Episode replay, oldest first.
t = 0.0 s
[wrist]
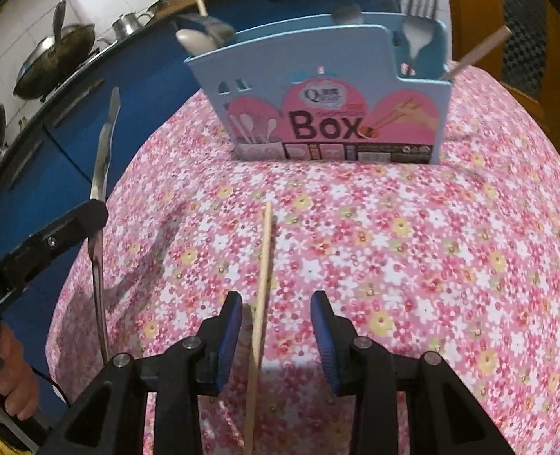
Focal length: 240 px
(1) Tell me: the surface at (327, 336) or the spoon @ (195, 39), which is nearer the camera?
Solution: surface at (327, 336)
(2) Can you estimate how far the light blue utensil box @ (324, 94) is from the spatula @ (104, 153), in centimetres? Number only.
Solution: 15
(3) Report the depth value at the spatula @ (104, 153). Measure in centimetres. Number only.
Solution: 12
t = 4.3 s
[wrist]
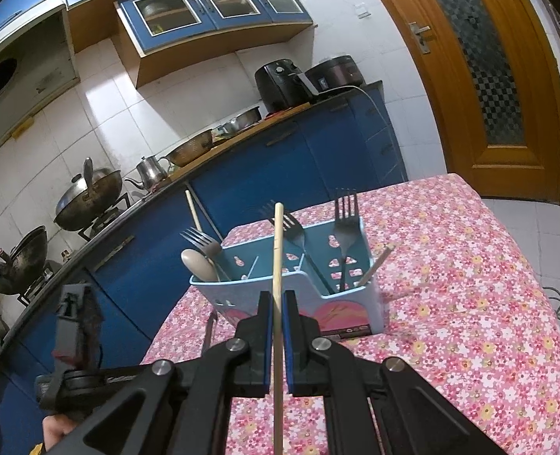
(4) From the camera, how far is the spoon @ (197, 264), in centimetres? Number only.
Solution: 27
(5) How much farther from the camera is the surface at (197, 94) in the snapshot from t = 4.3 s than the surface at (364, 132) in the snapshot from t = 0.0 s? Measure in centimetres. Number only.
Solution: 94
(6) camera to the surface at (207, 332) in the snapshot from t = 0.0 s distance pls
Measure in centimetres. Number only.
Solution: 9
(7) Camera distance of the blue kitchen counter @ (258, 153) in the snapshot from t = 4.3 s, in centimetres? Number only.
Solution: 78
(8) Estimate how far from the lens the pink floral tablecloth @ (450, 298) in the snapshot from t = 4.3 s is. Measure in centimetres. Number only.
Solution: 20
